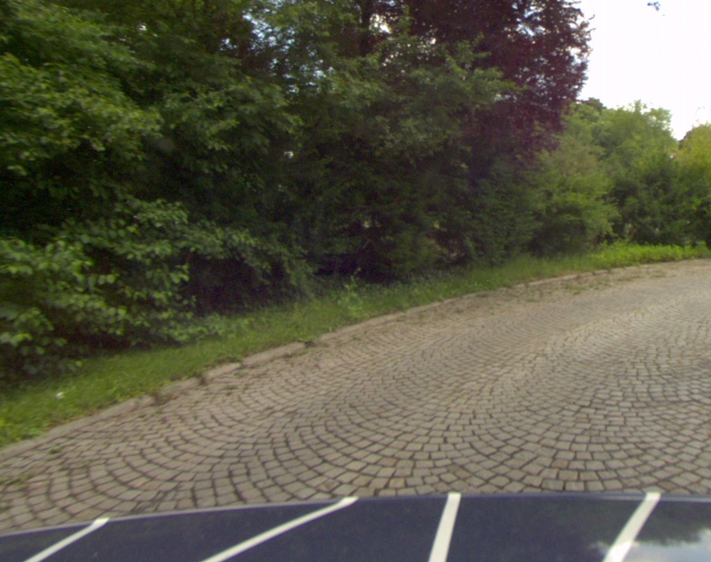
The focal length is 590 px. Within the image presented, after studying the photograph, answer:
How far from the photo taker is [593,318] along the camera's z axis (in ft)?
28.3

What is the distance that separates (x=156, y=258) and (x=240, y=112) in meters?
1.92

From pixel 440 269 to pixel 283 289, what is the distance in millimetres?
4095

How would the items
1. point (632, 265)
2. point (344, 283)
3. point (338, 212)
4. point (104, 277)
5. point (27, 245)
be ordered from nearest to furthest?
point (27, 245), point (104, 277), point (338, 212), point (344, 283), point (632, 265)

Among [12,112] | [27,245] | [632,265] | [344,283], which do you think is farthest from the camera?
[632,265]

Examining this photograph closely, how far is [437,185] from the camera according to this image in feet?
34.2

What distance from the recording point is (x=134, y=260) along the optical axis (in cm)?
626

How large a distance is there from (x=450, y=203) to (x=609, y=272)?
4099mm

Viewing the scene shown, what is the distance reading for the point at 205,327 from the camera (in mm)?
8037

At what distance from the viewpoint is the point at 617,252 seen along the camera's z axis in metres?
14.2

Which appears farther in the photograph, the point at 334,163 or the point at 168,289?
the point at 334,163

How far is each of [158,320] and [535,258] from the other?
933cm

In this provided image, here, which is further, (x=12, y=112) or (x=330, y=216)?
(x=330, y=216)

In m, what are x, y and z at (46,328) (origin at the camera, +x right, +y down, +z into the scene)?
(-2.29, 0.32, 5.10)

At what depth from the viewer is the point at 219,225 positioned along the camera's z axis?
7453 millimetres

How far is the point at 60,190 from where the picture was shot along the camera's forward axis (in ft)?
24.4

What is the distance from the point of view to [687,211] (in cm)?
1361

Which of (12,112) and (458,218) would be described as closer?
(12,112)

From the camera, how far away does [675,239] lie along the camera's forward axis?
13.4 m

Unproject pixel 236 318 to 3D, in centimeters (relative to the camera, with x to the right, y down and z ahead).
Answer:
(-152, 46, 861)

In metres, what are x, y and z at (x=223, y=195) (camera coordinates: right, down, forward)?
(-1.51, -1.06, 7.38)

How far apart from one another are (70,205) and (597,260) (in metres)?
11.4

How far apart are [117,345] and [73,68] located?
106 inches
